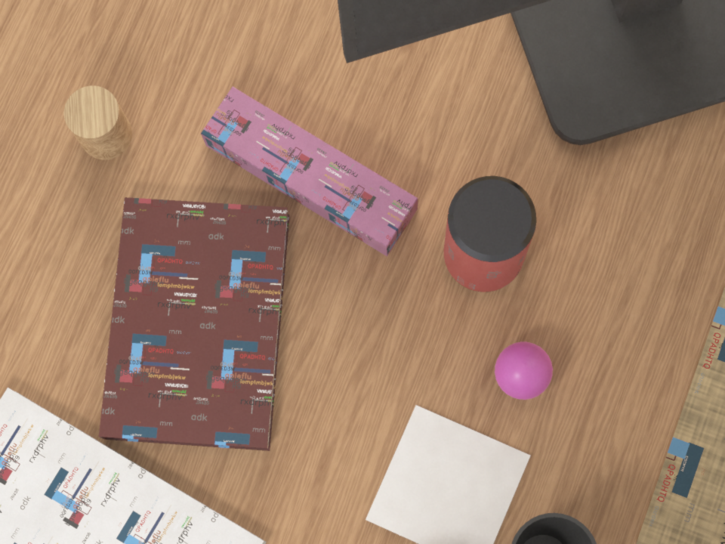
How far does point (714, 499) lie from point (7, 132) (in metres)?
1.003

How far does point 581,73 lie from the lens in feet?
4.057

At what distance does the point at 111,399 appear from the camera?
1.176 metres

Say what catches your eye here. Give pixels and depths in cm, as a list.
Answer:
- tile (447,483): 117.6 cm
- can (488,233): 109.5 cm

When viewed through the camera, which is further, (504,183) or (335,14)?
(335,14)

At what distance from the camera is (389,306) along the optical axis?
1.210 m

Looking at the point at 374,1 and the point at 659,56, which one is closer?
the point at 374,1

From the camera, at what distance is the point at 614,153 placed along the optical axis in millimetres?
1232

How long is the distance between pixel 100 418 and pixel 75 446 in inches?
1.16

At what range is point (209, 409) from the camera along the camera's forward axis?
3.845 ft

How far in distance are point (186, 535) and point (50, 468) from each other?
0.394 ft

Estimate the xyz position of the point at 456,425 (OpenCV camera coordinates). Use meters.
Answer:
(0.075, 0.123, 1.185)

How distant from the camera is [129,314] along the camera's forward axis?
1190mm

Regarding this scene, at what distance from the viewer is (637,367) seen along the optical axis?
1194 mm

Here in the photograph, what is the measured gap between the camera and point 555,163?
1.231 metres

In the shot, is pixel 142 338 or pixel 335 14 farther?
pixel 335 14

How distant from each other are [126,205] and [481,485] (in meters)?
0.365

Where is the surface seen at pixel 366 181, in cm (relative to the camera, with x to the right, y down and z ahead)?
(0.3, -7.3, 119.5)
